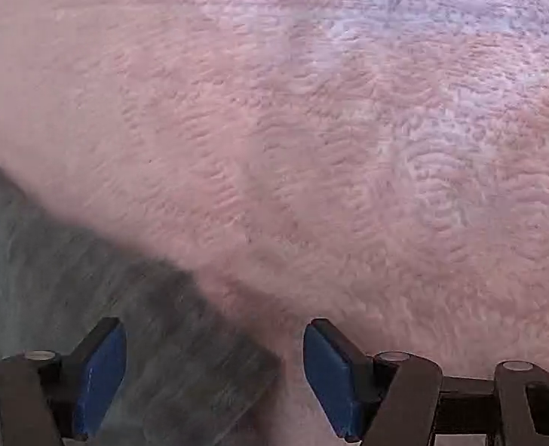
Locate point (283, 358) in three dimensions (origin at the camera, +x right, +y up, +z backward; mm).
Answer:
(3, -42, -174)

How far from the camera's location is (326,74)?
6.02 inches

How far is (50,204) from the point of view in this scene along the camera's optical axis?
237 mm

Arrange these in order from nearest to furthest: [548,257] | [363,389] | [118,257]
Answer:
[363,389]
[548,257]
[118,257]

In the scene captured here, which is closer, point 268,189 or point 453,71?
point 453,71

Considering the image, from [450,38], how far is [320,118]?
1.70 inches

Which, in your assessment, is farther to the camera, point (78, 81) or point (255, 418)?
point (78, 81)

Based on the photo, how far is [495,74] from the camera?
127mm

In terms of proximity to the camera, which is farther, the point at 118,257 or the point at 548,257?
the point at 118,257

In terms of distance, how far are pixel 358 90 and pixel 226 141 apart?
0.152ft

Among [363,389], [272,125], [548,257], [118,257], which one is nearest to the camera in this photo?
[363,389]

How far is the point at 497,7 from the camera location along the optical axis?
123 millimetres

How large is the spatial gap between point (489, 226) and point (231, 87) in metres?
0.087

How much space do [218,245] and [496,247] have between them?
87 mm

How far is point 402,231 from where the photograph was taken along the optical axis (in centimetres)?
14.8

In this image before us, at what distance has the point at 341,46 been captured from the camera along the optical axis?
0.489ft

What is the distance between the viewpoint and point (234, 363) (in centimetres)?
17.8

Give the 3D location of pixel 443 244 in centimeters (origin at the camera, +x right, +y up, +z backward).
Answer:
(4.4, -0.6, -14.2)

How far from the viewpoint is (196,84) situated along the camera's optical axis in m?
0.178

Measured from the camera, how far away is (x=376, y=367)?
0.101m

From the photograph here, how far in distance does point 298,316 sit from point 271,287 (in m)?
0.012

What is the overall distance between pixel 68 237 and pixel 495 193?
0.165 m

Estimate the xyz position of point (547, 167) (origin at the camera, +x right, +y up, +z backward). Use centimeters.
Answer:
(6.6, 1.2, -12.4)
